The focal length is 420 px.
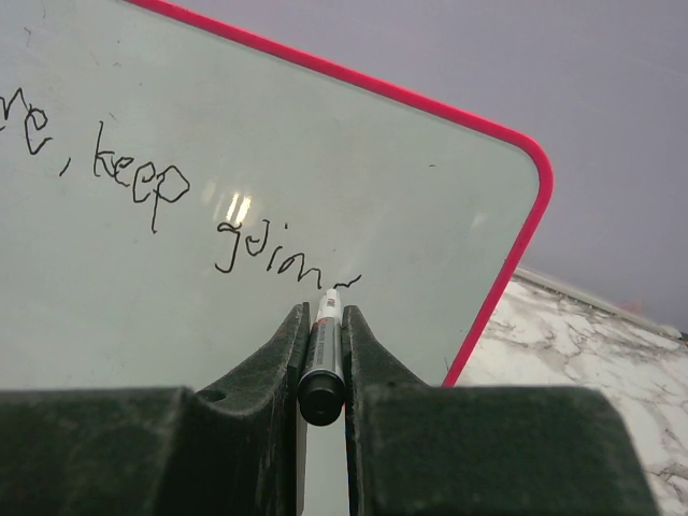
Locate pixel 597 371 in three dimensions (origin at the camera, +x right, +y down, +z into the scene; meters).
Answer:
(0.302, 0.133, 0.505)

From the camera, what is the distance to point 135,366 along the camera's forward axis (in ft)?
0.834

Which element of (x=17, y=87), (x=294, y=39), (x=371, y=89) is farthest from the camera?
(x=294, y=39)

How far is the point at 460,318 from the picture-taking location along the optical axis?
21.1 centimetres

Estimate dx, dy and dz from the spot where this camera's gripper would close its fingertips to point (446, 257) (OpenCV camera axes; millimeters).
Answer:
(54, -21, 55)

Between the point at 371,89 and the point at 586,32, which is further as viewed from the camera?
the point at 586,32

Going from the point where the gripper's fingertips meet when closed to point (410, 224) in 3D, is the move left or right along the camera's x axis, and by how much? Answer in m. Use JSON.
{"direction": "right", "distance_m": 0.036}

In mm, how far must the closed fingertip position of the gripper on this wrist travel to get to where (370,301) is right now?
70

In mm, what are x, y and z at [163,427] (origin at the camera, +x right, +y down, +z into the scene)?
(-16, 14, 35)

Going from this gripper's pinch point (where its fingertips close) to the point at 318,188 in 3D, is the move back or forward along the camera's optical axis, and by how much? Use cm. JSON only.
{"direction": "forward", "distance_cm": 5.5}

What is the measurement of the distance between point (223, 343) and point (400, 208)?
12.6 centimetres

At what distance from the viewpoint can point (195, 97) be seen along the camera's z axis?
0.202 meters

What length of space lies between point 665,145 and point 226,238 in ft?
1.788

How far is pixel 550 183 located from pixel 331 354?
0.445ft

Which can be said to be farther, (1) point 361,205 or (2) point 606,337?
(2) point 606,337

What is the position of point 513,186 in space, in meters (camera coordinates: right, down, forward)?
(0.075, -0.034, 0.189)

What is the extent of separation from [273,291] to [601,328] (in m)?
0.527

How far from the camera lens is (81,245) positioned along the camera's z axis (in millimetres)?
236

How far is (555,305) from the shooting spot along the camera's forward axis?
1.923 feet

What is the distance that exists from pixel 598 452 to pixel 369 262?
18.0cm

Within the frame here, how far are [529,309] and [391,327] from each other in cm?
41.1

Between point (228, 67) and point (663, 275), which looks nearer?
point (228, 67)

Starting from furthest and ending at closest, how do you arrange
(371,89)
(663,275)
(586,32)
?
(663,275), (586,32), (371,89)

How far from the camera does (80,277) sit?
0.795 ft

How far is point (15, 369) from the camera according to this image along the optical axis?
27.3 centimetres

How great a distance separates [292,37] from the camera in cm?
54.7

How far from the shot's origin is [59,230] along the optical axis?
23.5cm
